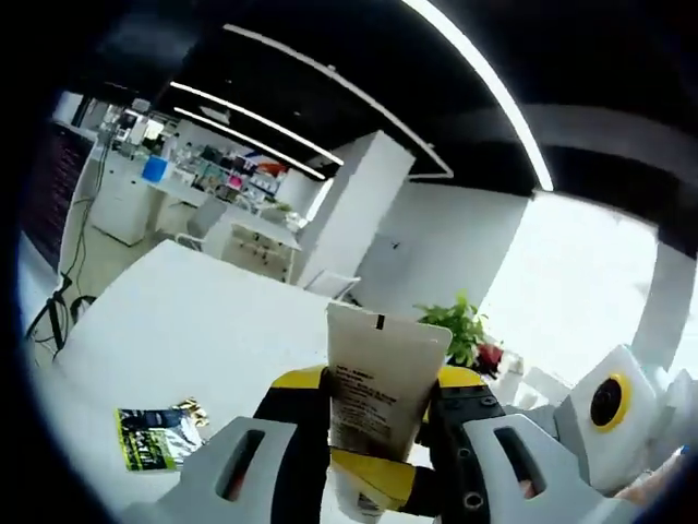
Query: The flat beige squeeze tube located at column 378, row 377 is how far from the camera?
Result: The flat beige squeeze tube located at column 378, row 377 sits about 9.1 cm away.
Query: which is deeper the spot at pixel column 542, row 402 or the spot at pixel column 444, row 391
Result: Farther: the spot at pixel column 542, row 402
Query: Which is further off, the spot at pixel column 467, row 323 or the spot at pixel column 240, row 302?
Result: The spot at pixel column 467, row 323 sits farther back.
